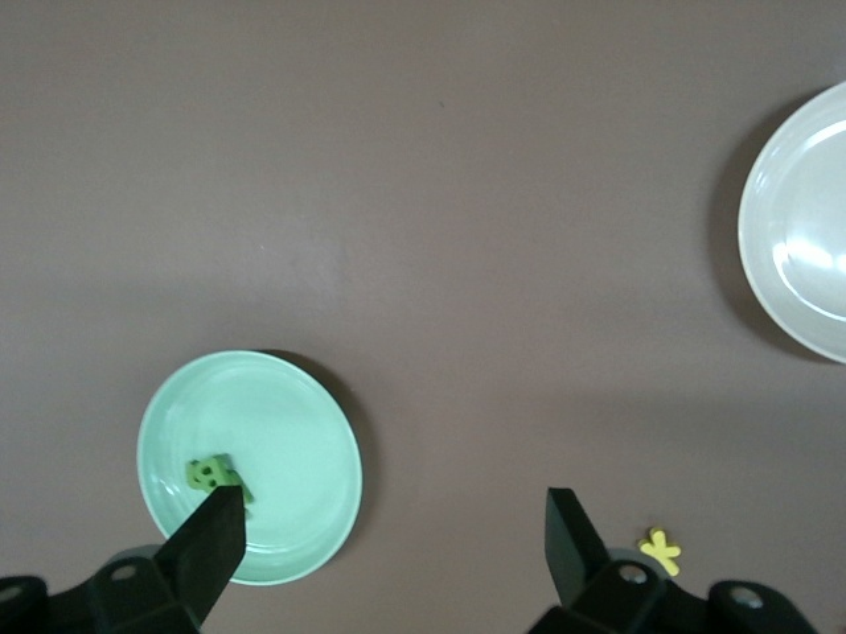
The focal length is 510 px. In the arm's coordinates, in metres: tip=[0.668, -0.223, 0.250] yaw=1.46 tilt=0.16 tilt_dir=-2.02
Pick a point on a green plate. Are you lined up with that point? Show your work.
Green plate: at (245, 406)
Spot straight below the gripper: (463, 388)
Offset right in the picture ≈ -0.188 m
Offset up in the picture ≈ -0.017 m
Picture right, in the arm's axes = (cos(yaw), sin(yaw)) = (cos(1.46), sin(1.46)) = (0.111, 0.994)
Picture up, in the arm's axes = (-sin(yaw), cos(yaw)) = (-0.994, 0.111)
Move = offset right · picture right + offset up · picture up = -0.188 · (0.111, 0.994) + (-0.017) · (-0.994, 0.111) = (-0.004, -0.189) m
Target = tip + move = (0.668, -0.223) + (-0.004, -0.189) = (0.664, -0.412) m
Length of the move = √((-0.004)² + (-0.189)²) = 0.189 m
Lined up (within 0.02 m)? 0.189 ≥ 0.02, so no
